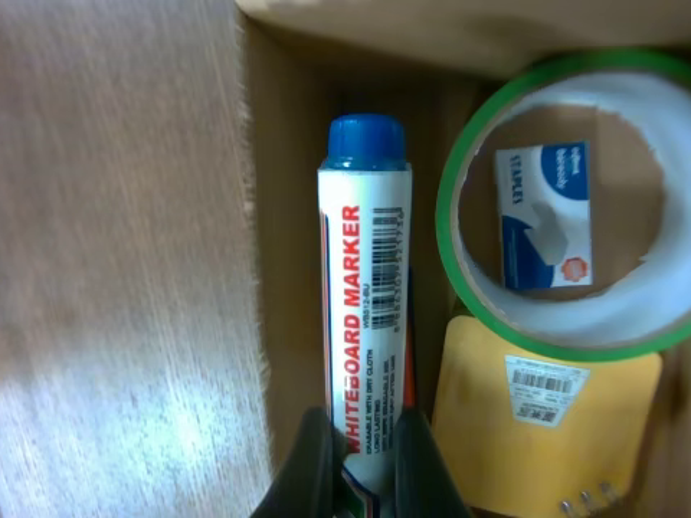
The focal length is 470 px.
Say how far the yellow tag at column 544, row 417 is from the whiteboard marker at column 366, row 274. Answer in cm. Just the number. 13.7
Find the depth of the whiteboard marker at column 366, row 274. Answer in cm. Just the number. 7.7
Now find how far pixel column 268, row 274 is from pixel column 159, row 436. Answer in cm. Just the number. 17.8
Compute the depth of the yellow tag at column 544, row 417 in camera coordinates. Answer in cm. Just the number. 17.7
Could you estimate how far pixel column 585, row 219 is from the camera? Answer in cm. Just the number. 16.1
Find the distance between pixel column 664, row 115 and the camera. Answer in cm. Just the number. 13.6
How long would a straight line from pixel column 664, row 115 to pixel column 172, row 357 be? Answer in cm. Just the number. 22.2
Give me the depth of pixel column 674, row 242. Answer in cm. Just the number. 15.5
